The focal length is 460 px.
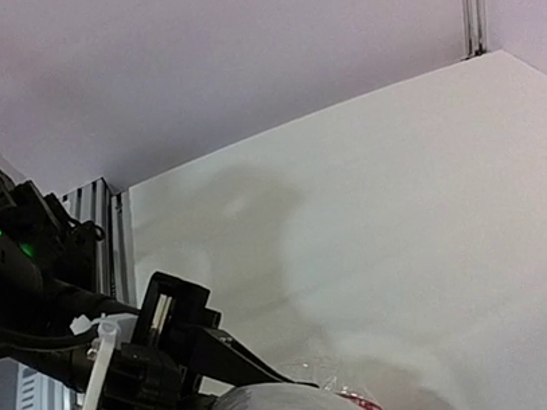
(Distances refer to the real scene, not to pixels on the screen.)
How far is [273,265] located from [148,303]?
295mm

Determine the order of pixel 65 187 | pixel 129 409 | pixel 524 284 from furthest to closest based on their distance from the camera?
pixel 65 187 → pixel 524 284 → pixel 129 409

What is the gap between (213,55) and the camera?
68.2cm

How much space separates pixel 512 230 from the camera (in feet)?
1.470

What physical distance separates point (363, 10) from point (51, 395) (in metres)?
0.716

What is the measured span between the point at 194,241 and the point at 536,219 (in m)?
0.407

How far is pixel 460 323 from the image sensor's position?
38.8 cm

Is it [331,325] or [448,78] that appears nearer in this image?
[331,325]

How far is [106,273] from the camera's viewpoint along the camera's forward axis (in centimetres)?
56.3

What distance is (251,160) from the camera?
0.663 meters

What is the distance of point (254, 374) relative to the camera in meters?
0.209

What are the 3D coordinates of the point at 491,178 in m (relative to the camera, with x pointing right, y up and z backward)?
(0.262, 0.035, -0.512)

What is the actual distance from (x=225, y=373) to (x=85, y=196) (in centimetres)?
59.2

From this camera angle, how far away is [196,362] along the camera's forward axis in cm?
20.7

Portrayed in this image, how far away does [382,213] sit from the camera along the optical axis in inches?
20.33

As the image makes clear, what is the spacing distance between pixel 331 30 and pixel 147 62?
0.979 feet

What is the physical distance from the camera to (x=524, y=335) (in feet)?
1.175

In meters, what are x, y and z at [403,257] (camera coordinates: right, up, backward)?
(0.135, -0.053, -0.462)

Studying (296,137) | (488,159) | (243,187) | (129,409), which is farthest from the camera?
(296,137)

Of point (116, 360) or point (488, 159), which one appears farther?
point (488, 159)

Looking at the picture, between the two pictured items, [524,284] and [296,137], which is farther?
[296,137]

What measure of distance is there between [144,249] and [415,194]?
348mm

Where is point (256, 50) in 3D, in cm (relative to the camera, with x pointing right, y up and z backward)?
(-2.6, 24.4, -69.8)
